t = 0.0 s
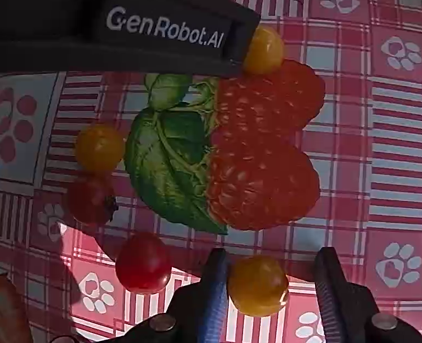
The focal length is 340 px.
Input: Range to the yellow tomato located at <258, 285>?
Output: ~11.7 centimeters.
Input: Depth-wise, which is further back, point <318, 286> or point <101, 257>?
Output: Point <101, 257>.
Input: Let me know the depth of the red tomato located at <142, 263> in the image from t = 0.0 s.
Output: ~12.2 centimeters.
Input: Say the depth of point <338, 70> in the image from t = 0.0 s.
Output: ~13.7 centimeters.
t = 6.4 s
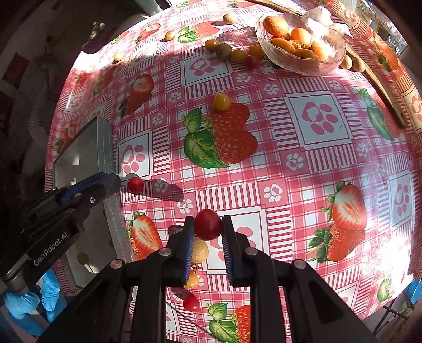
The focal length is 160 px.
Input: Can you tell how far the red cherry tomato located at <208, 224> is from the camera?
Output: ~11.8 centimeters.
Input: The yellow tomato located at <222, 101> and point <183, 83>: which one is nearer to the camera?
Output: The yellow tomato located at <222, 101>.
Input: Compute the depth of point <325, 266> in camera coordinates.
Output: ~12.8 centimeters.
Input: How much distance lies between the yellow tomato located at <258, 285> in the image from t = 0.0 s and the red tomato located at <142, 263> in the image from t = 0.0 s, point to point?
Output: ~4.3 centimeters.
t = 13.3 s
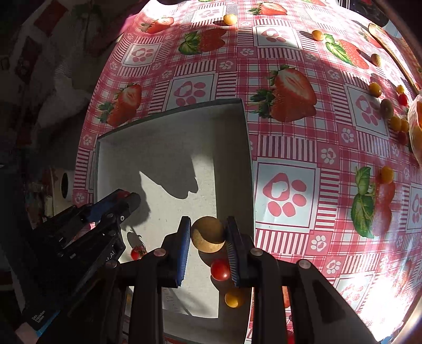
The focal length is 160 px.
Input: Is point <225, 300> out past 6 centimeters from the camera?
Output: Yes.
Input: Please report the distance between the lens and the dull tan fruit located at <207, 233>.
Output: ~11.2 centimeters.
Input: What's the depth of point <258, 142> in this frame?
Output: ~16.9 centimeters.
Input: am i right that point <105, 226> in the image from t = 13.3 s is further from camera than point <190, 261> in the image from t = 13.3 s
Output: No.
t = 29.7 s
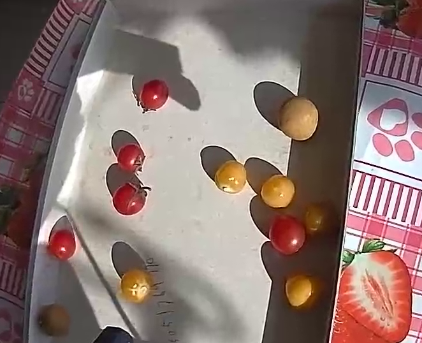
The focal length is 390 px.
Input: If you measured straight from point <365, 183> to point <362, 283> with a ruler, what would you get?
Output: ~6.6 centimeters.
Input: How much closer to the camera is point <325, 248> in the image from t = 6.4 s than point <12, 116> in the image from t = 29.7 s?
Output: 16.5 centimeters.
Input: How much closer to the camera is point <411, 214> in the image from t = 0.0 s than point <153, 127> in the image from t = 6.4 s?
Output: 9.7 centimeters.
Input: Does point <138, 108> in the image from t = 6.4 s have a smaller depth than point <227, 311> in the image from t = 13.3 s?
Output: No.
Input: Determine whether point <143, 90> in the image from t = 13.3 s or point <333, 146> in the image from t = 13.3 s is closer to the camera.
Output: Point <333, 146> in the image from t = 13.3 s.
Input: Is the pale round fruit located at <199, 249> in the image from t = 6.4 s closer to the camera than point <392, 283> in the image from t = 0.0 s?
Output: No.
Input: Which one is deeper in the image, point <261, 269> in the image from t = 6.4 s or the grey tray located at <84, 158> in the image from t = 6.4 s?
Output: The grey tray located at <84, 158> in the image from t = 6.4 s.
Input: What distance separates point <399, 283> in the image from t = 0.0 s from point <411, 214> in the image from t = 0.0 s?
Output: ~2.9 centimeters.
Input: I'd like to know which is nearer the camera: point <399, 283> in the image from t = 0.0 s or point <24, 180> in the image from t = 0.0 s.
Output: Point <399, 283> in the image from t = 0.0 s.
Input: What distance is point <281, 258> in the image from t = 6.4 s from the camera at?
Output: ~14.7 centimeters.
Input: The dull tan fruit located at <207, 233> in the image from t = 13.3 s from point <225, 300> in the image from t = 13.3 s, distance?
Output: ~10.0 centimeters.
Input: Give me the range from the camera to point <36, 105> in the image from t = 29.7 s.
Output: ~31.5 centimeters.
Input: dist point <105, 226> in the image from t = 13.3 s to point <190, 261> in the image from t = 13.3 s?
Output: ~10.6 centimeters.
